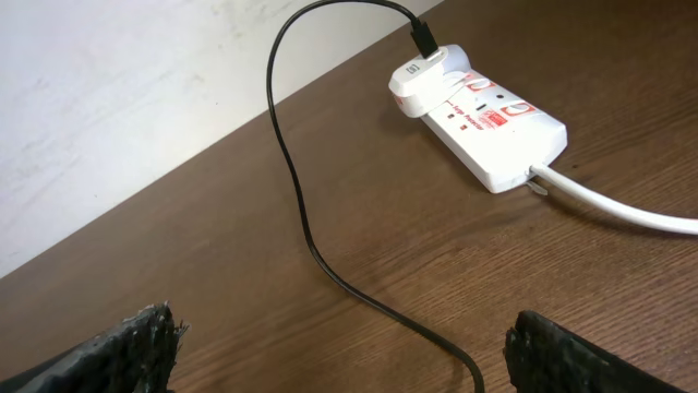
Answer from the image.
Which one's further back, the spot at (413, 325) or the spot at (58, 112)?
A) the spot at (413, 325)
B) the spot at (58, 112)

B) the spot at (58, 112)

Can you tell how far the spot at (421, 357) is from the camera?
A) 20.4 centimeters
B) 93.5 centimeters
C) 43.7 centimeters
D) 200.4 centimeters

A) 20.4 centimeters

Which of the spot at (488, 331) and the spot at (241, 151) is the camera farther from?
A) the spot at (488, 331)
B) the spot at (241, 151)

B) the spot at (241, 151)

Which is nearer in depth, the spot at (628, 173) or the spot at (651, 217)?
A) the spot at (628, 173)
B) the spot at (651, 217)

B) the spot at (651, 217)

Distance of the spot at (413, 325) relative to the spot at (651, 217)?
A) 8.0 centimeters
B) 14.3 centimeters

B) 14.3 centimeters

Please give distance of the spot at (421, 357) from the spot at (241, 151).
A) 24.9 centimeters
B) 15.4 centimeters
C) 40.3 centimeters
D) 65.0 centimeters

C) 40.3 centimeters

